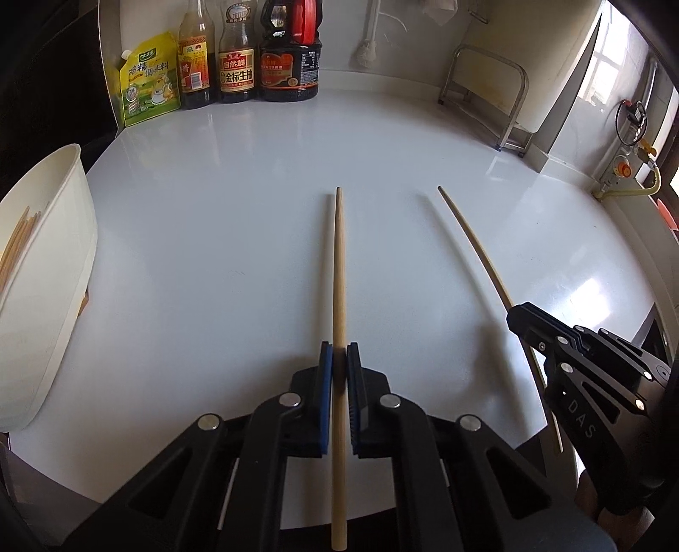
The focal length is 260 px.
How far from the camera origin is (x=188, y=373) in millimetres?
121

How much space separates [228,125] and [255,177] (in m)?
0.155

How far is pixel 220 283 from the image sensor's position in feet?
0.504

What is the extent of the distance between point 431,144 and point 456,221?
160 mm

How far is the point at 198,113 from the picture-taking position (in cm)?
31.1

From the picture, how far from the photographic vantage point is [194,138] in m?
0.258

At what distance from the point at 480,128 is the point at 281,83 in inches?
14.33

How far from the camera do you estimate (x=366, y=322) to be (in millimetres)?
151

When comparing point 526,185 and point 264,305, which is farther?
point 526,185

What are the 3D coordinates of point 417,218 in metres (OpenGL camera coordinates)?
(0.066, 0.056, -0.207)

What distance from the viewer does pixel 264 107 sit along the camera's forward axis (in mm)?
322

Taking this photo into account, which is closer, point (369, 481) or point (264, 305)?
point (369, 481)

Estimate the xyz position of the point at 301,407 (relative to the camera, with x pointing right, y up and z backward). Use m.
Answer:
(-0.012, -0.038, -0.074)

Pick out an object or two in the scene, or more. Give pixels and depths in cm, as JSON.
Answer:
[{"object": "white counter", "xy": [212, 212], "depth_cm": 18.6}]

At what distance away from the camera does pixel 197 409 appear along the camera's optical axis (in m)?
0.111

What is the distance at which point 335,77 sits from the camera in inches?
15.18

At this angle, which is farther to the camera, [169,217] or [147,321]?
[169,217]

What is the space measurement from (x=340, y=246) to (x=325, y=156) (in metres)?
0.135
